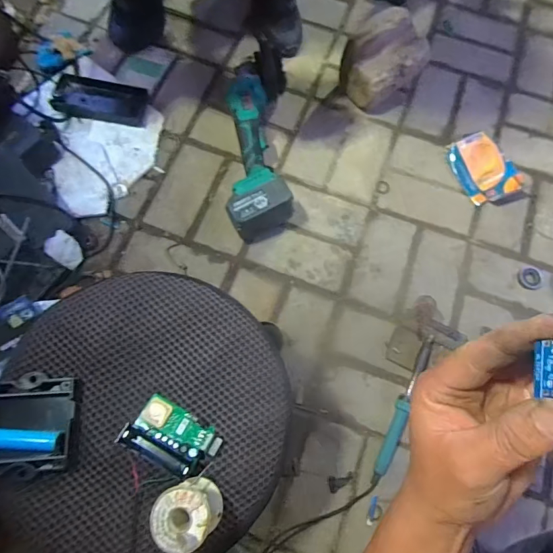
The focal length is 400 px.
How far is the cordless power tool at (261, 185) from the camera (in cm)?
75.2
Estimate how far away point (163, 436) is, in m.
0.41
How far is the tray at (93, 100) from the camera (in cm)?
79.0
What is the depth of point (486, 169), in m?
0.78
